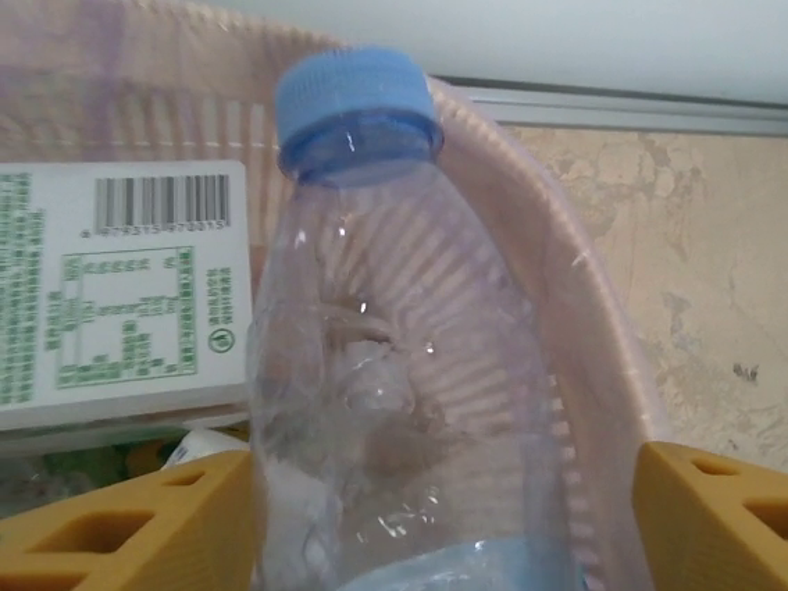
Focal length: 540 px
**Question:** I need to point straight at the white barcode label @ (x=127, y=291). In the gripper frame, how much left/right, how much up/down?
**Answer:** Left 6.4cm, up 2.1cm.

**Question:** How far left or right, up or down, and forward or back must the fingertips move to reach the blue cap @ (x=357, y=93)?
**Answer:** Left 1.7cm, up 5.7cm, forward 3.9cm.

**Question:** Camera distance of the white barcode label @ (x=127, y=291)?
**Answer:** 10.8cm.

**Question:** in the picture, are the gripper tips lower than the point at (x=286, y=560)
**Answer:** No.

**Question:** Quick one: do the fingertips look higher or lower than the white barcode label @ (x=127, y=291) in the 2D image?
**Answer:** Lower.

